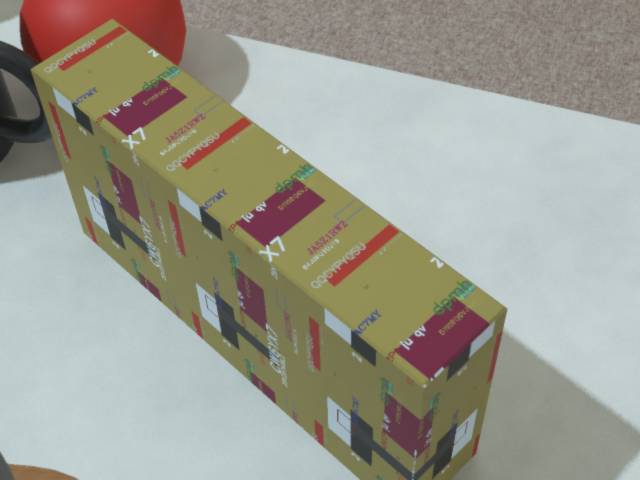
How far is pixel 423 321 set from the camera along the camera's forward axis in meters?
0.29

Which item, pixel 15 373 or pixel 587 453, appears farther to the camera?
pixel 15 373

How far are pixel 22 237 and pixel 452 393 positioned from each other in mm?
207

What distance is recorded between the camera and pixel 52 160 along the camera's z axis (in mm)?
451

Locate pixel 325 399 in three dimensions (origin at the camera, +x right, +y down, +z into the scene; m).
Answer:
(0.002, 0.051, 0.337)

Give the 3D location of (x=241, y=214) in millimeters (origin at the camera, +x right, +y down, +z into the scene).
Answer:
(-23, -8, 314)

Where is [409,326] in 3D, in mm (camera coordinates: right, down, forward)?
(24, 24, 289)

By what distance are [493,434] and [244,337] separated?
3.68 inches

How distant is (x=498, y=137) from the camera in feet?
1.49

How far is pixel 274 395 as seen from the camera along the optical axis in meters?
0.37

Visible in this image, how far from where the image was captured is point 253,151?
329mm

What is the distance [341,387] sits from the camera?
1.051ft

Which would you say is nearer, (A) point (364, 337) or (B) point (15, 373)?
(A) point (364, 337)

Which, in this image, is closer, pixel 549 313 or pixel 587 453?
pixel 587 453

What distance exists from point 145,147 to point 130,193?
0.03m

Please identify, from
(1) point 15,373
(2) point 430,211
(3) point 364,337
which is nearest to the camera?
(3) point 364,337

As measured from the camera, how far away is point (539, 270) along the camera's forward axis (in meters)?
0.41

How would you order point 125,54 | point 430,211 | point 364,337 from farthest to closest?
point 430,211 > point 125,54 > point 364,337

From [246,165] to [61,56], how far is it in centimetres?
8.2

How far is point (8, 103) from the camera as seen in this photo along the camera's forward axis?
1.477ft

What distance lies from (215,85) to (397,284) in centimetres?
20.9

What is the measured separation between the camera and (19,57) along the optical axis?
398mm

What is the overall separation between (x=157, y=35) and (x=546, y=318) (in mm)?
192
